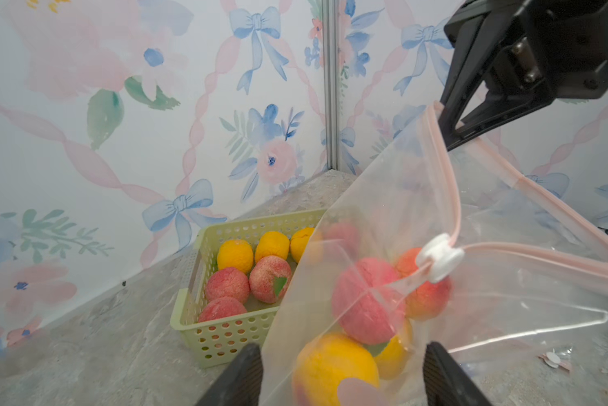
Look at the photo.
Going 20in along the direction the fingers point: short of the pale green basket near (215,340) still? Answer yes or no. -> No
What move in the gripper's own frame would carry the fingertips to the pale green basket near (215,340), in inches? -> 6.1in to the left, then 8.1in down, then 6.3in forward
